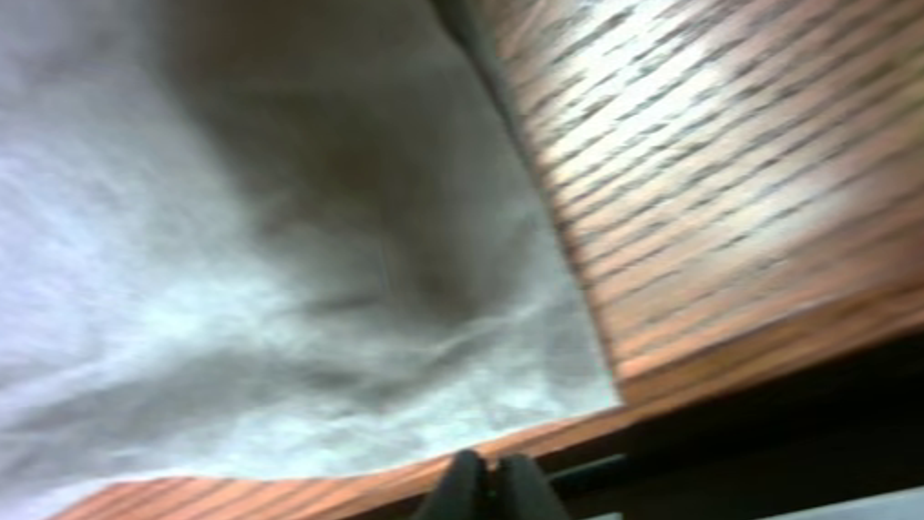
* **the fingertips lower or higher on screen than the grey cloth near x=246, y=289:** lower
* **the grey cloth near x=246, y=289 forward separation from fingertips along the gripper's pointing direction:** 2 centimetres
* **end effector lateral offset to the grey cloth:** 4 centimetres to the left
